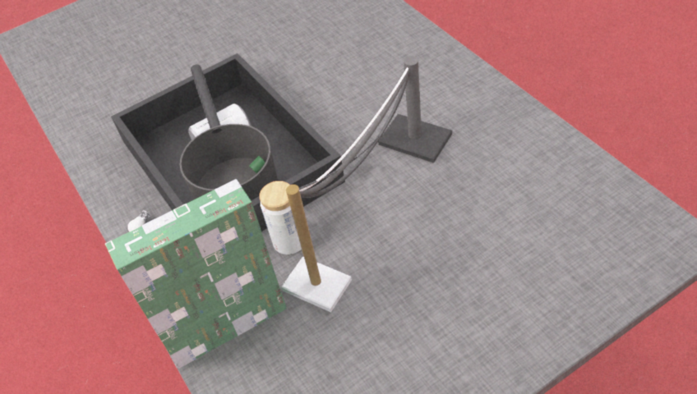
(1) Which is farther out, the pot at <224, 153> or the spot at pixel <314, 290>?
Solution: The pot at <224, 153>.
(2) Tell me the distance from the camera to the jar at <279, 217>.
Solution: 1.23 m.
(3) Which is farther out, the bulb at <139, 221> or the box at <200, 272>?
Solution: The bulb.
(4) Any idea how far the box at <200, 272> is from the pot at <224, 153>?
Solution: 0.44 m.
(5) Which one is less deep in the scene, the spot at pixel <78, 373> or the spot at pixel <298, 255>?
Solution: The spot at pixel <298, 255>.
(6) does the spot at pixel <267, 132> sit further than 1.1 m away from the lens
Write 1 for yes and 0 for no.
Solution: 1
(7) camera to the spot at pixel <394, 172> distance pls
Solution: 1.41 m.
